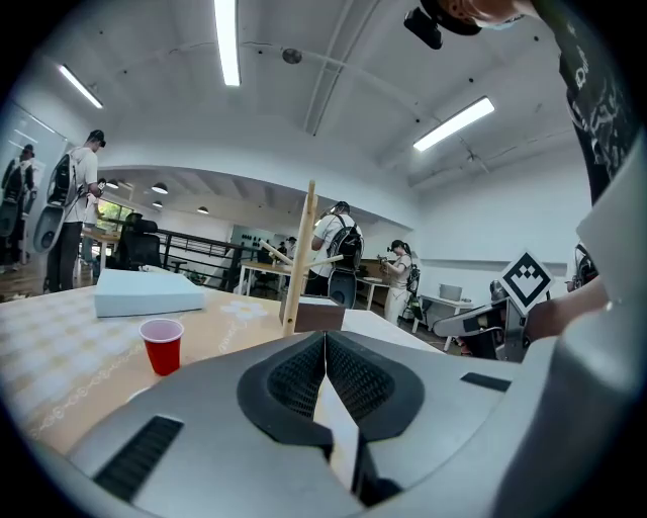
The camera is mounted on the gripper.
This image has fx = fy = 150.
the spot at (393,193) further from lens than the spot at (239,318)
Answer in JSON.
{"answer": true}
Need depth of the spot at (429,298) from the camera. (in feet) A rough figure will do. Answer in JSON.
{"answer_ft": 9}
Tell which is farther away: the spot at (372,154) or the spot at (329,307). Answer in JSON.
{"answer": "spot at (372,154)"}
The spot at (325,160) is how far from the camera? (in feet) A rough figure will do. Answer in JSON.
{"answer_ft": 9}
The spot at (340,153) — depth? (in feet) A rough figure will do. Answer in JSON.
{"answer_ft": 10}
